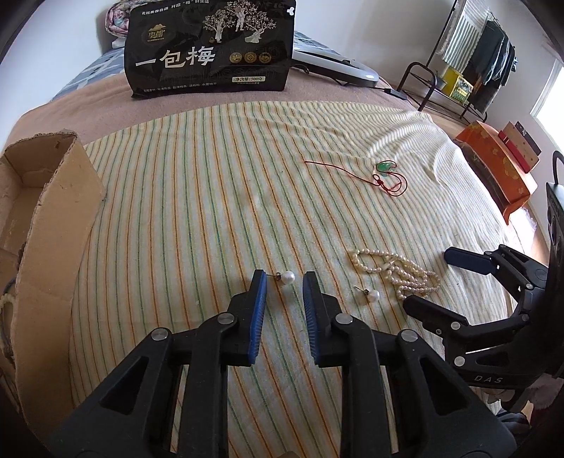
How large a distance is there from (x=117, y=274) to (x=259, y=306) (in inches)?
3.88

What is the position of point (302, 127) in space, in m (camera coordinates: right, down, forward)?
(0.021, -0.102, 0.219)

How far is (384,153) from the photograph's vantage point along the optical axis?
0.750 feet

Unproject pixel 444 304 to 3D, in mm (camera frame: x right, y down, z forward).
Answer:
(142, 72, 142)

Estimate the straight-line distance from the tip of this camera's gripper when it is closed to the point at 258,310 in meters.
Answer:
0.04

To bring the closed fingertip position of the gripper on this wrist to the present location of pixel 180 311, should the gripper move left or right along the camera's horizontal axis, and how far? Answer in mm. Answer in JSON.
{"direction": "left", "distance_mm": 59}

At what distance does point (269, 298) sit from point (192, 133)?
0.558 ft

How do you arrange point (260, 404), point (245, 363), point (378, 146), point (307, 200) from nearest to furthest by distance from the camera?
point (245, 363)
point (260, 404)
point (307, 200)
point (378, 146)

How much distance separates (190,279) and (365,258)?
121 mm

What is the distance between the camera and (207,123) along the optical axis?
0.20m

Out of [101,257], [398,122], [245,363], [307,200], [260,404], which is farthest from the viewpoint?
[398,122]

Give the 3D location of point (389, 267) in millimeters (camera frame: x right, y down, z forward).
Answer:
(82, 35, 151)

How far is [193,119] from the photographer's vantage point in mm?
202

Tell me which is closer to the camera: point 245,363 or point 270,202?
point 245,363

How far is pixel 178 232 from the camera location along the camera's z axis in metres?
0.13

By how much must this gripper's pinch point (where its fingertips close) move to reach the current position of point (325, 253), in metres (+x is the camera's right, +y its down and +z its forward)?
(0.030, -0.013, 0.017)

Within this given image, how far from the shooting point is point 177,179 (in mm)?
158

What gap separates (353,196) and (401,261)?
69mm

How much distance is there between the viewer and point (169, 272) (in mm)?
119

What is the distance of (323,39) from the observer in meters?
1.19

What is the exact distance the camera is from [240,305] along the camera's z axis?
0.09 metres

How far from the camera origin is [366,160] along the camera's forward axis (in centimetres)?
20.8

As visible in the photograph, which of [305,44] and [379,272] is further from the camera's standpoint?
[305,44]

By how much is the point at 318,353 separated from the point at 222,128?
0.685 ft

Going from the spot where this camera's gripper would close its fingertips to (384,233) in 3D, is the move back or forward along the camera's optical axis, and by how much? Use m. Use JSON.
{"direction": "forward", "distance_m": 0.036}

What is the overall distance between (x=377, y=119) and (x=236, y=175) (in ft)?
0.79

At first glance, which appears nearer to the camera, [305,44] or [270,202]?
[270,202]
